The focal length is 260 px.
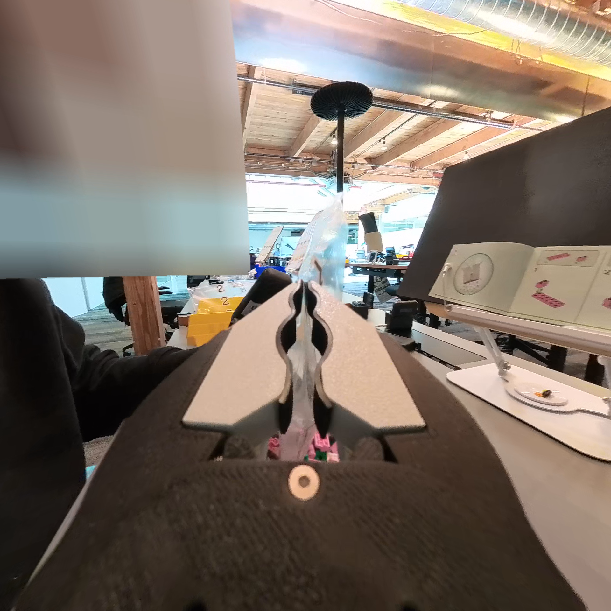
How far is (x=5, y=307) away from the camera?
0.863ft

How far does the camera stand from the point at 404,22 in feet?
7.539

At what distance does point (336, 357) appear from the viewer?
8.4cm

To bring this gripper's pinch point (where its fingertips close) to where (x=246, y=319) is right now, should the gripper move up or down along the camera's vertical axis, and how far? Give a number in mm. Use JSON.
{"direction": "down", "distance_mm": 20}

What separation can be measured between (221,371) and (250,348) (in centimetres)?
1.2

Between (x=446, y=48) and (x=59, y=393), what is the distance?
368.7 cm

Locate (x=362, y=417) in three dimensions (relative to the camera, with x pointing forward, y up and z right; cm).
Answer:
(6.6, -2.9, 1.5)

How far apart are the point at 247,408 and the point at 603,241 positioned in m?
0.440

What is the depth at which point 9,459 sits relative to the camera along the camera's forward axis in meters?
0.223

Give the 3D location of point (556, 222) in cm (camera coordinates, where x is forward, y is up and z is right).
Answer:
(34.1, 11.1, 33.4)

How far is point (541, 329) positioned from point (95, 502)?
16.36 inches

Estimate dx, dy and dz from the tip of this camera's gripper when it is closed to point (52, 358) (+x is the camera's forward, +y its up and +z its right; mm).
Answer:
(136, -74, -285)

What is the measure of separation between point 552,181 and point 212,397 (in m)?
0.509

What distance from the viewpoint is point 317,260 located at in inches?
5.89

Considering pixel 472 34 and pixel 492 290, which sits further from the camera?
pixel 472 34

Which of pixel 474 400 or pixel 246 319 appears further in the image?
pixel 474 400

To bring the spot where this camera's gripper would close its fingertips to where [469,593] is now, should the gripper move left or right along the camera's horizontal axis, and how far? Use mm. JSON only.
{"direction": "right", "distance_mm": 24}

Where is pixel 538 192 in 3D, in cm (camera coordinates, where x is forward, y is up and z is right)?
(36.9, 16.2, 33.6)

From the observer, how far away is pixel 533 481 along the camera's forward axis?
262mm

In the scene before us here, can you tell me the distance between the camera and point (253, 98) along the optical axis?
3735mm

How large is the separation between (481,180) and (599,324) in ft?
0.979

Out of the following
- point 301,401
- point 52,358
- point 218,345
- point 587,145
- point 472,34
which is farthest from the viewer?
point 472,34

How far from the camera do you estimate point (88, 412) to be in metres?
0.381

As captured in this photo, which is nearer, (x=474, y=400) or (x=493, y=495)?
(x=493, y=495)

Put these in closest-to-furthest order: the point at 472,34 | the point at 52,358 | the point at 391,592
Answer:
the point at 391,592 → the point at 52,358 → the point at 472,34

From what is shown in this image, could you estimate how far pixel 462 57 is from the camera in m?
2.486

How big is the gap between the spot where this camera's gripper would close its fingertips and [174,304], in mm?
2546
